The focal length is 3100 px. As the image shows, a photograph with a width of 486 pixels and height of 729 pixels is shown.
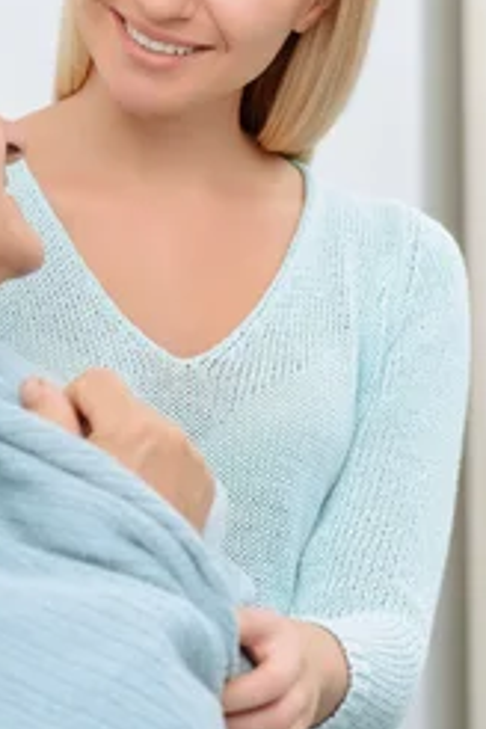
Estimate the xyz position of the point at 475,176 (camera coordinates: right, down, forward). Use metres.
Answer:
(0.31, -0.25, 4.18)

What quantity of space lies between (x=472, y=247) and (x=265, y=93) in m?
1.73

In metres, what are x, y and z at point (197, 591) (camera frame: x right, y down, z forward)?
(-0.03, 0.13, 1.84)

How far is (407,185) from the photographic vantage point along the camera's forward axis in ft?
13.1

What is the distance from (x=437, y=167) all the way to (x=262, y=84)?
177 cm

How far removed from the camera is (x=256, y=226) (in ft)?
8.09

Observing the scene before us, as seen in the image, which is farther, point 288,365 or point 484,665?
point 484,665

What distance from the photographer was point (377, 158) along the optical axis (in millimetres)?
3791

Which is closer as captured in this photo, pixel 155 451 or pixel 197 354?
pixel 155 451

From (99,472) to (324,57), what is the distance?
689 mm

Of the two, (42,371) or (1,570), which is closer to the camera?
(1,570)

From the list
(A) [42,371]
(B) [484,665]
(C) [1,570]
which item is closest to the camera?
(C) [1,570]

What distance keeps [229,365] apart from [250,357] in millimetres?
18

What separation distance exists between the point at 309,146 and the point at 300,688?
2.26 ft

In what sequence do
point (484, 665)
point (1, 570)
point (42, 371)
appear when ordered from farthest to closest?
1. point (484, 665)
2. point (42, 371)
3. point (1, 570)

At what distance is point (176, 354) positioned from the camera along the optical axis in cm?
240

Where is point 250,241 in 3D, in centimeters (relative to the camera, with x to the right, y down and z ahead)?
(1, -10, 246)

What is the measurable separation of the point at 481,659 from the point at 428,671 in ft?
0.53

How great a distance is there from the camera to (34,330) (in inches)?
93.9

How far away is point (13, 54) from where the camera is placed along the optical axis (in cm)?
270

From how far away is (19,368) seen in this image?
202cm

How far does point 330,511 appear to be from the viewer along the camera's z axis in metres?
2.33

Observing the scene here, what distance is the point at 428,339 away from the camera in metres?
2.40
